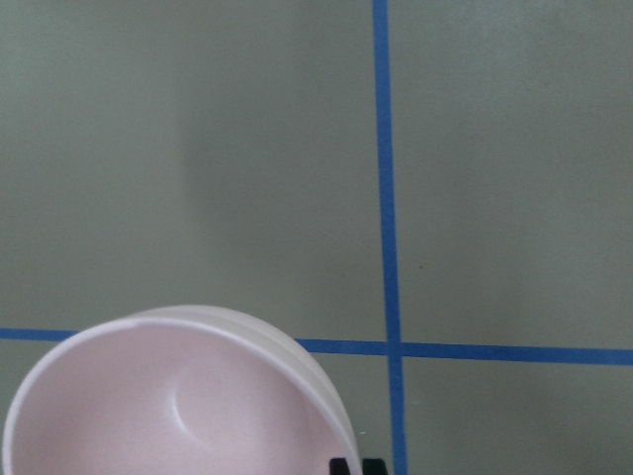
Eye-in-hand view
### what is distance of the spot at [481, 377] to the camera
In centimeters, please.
31 centimeters

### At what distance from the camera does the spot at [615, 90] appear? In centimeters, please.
27 centimeters

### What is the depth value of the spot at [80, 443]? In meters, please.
0.18 meters

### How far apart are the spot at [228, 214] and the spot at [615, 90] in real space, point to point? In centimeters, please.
27 centimeters

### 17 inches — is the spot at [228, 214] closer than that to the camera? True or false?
True

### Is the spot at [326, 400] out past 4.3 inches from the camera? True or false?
True

